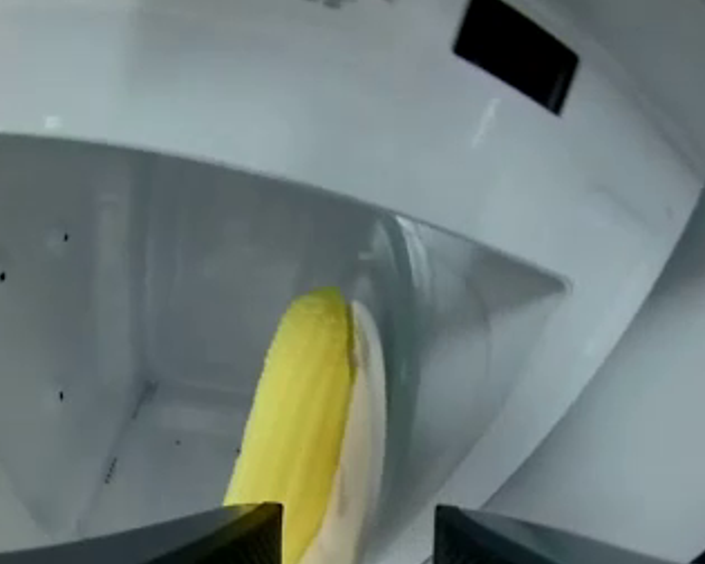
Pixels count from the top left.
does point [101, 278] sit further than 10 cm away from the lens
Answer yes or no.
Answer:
Yes.
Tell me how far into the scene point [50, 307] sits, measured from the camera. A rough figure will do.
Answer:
I'd estimate 20 cm.
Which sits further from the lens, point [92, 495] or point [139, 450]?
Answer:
Point [139, 450], it's more distant.
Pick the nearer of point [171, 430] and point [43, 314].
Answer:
Pretty sure it's point [43, 314].
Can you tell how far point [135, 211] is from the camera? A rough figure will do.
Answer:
Looks like 31 cm.
